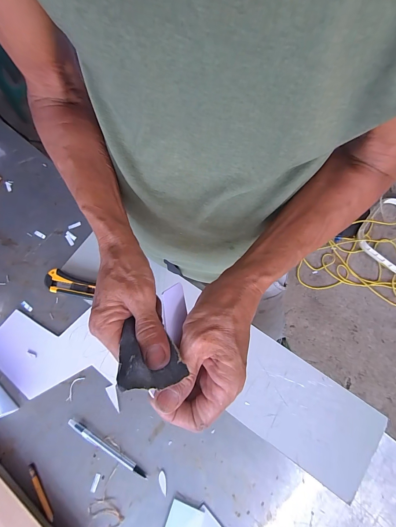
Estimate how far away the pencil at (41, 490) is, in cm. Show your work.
Edge pixels: (29, 464), (52, 522)
Actual size across the line of sight ≈ 9.6 cm
Size in the image = sqrt((52 - 29)^2 + (522 - 464)^2) = 62 px
Focal length ≈ 270 px
Depth = focal length * actual size / size in the image = 270 * 9.6 / 62 = 41.8 cm
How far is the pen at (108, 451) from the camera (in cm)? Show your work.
Edge pixels: (68, 421), (147, 477)
Actual size across the line of sight ≈ 15.3 cm
Size in the image = sqrt((147 - 68)^2 + (477 - 421)^2) = 97 px
Depth = focal length * actual size / size in the image = 270 * 15.3 / 97 = 42.6 cm
